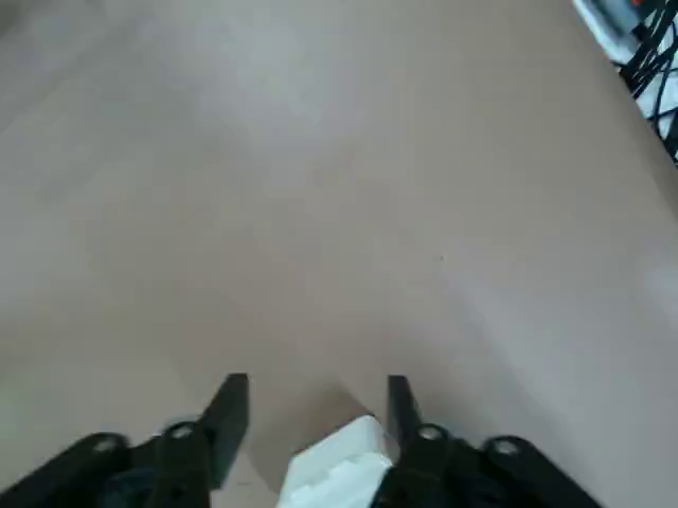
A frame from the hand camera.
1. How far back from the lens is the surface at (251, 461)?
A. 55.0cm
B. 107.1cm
A
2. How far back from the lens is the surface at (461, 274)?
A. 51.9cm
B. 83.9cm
A
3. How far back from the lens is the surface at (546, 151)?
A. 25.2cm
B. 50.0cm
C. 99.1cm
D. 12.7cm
B
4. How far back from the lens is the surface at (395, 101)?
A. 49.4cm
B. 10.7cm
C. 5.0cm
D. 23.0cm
A
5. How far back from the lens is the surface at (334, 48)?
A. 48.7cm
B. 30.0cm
A
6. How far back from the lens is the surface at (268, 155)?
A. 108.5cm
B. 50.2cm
B
